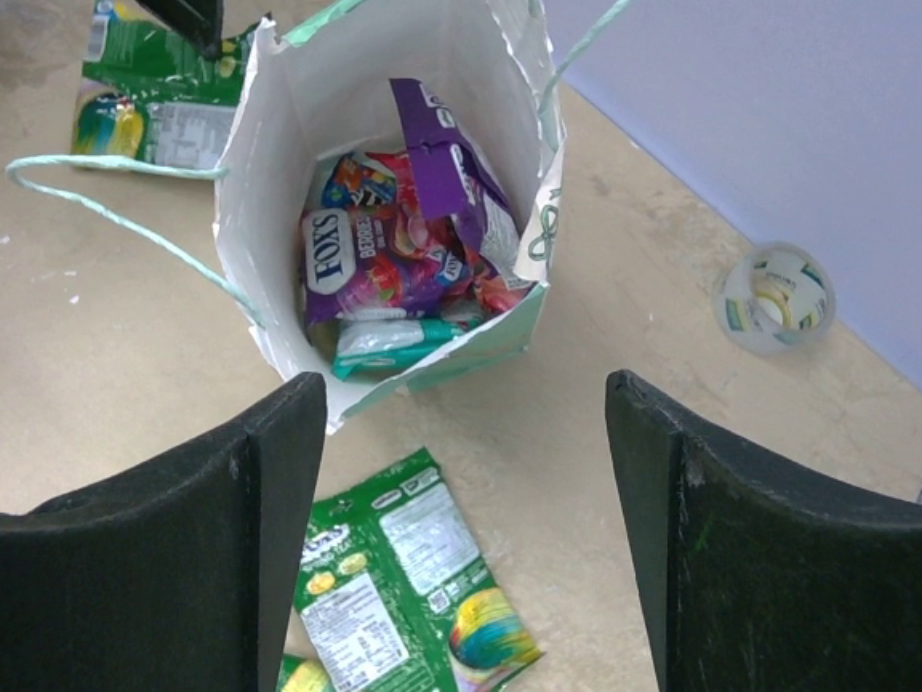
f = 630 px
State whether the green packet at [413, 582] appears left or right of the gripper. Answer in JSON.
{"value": "left"}
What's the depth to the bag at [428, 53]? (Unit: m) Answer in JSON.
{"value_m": 0.405}
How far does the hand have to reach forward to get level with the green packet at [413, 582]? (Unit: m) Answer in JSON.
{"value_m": 0.043}
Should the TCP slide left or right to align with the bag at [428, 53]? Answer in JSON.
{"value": "left"}
